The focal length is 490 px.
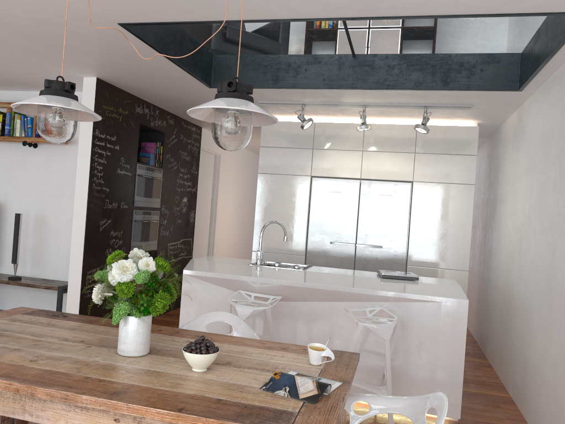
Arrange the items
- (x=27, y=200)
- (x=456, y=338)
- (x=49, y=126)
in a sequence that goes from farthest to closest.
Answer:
(x=27, y=200), (x=456, y=338), (x=49, y=126)

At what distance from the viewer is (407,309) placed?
3.47m

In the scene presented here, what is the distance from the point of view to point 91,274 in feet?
15.3

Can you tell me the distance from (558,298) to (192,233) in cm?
486

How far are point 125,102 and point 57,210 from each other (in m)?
1.38

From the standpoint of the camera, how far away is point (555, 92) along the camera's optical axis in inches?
135

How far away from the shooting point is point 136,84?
469cm

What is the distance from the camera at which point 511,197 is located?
180 inches

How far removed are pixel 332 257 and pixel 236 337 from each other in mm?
3165

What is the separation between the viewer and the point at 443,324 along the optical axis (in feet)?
11.1

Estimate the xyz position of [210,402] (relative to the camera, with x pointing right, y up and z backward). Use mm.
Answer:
(-236, -622, -1600)

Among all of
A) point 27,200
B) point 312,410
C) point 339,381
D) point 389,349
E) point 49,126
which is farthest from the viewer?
point 27,200

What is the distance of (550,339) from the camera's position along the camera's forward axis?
3137mm

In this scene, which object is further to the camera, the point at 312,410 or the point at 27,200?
the point at 27,200

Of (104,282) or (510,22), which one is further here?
(510,22)

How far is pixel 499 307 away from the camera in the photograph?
4769 millimetres

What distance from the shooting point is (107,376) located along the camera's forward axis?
176 cm

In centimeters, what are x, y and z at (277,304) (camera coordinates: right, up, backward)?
(-4, -71, -378)

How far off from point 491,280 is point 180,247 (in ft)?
12.6

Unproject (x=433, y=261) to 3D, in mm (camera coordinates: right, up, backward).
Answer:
(1624, -529, -5245)

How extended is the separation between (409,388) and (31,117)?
14.9 ft

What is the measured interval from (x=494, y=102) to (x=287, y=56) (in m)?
1.90

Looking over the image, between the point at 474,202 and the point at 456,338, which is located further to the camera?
the point at 474,202
